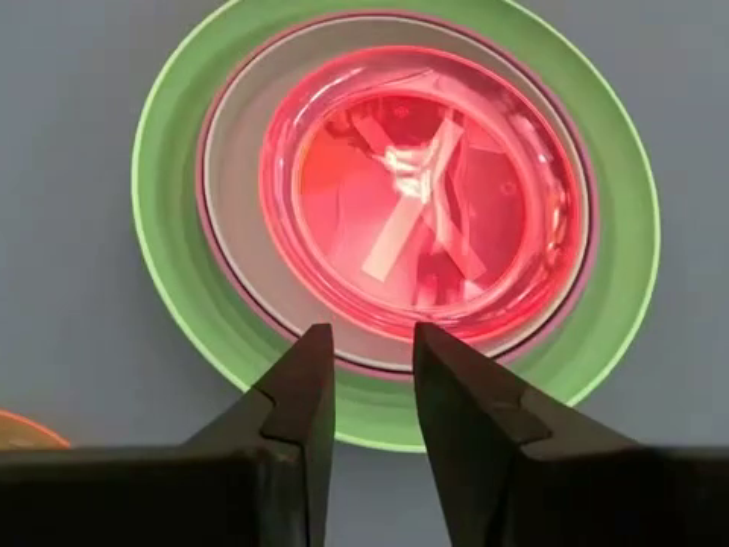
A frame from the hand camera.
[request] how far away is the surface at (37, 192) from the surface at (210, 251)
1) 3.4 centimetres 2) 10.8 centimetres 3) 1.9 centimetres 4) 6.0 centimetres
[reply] 2)
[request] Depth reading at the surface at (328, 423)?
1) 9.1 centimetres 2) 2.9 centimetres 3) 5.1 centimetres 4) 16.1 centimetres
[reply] 1)
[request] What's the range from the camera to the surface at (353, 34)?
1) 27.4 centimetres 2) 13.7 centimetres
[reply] 1)
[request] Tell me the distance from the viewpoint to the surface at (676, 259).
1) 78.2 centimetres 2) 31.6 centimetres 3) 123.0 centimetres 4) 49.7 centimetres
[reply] 2)
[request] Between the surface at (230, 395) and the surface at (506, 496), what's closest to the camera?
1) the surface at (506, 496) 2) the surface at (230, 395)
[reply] 1)
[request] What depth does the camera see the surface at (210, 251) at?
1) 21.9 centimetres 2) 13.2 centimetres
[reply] 1)
